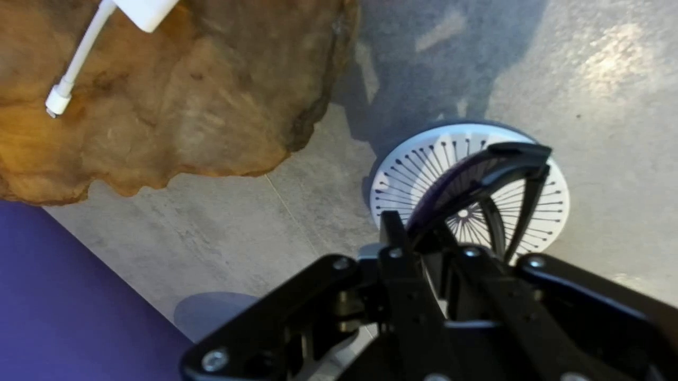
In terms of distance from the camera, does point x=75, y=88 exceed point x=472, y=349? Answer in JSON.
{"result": true}
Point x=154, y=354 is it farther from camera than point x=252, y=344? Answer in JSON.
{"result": true}
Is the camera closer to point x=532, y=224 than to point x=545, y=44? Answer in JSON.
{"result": false}
